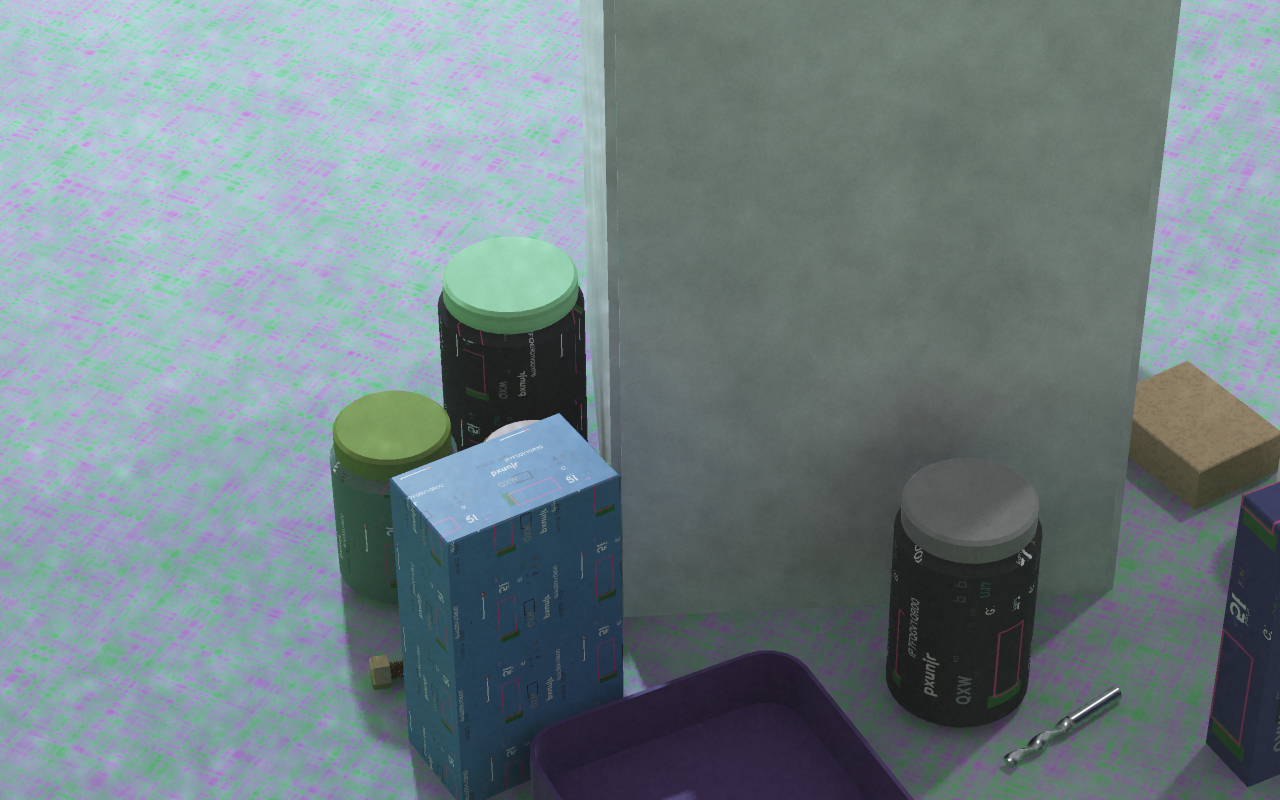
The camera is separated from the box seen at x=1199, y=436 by 1.74 meters.
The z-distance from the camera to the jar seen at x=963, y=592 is 1.54 meters.
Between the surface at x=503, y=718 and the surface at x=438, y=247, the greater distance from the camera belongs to the surface at x=438, y=247.
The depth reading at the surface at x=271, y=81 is 2.09 meters.
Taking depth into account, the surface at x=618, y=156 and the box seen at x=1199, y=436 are 0.44 meters apart.
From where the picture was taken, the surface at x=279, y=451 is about 1.78 meters away.
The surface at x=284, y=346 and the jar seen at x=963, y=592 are 0.51 meters apart.
